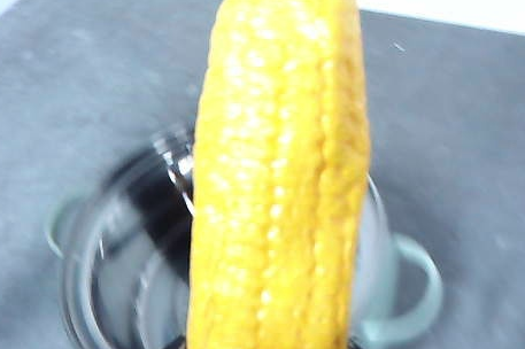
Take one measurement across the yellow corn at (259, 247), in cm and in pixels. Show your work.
True size ≈ 3.4 cm
Edge pixels: (189, 245), (356, 251)
Size in pixels = √((356 − 189)² + (251 − 245)²) = 167 px
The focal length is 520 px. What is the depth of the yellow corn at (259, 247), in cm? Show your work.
Depth = focal length × true size / size in pixels = 520 × 3.4 / 167 = 10.6 cm
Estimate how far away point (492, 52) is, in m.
0.595
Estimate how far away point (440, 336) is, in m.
0.439
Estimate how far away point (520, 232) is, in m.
0.473
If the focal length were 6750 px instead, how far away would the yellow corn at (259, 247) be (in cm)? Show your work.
Depth = focal length × true size / size in pixels = 6750 × 3.4 / 167 = 137.4 cm
